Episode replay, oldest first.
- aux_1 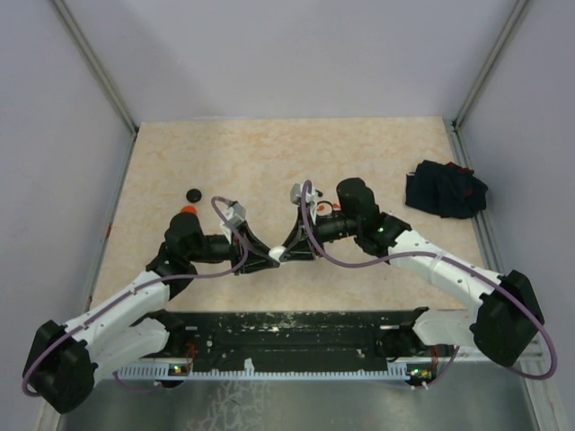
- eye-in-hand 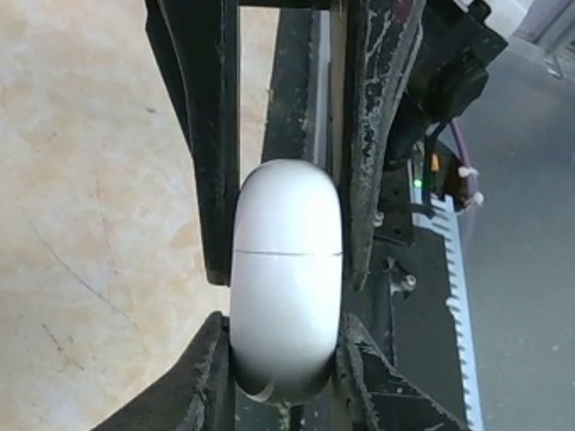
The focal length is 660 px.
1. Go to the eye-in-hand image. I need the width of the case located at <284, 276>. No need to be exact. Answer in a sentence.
It measures about 2 cm.
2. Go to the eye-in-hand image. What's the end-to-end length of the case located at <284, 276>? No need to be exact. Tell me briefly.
close to 5 cm
